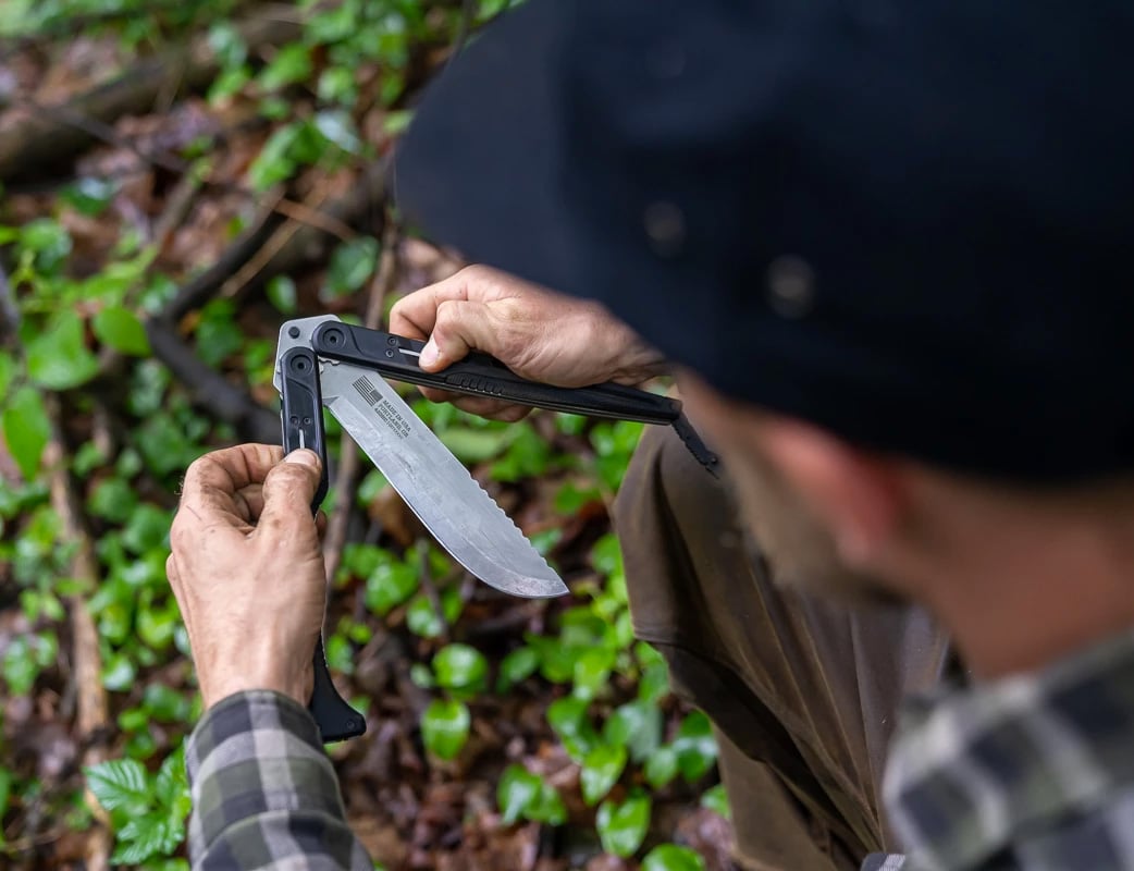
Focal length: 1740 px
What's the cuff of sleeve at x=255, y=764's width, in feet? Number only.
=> 0.3
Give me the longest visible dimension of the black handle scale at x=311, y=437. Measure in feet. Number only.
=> 0.9
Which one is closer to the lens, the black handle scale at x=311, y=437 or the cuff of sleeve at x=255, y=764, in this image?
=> cuff of sleeve
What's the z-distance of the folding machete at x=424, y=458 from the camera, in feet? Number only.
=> 4.2
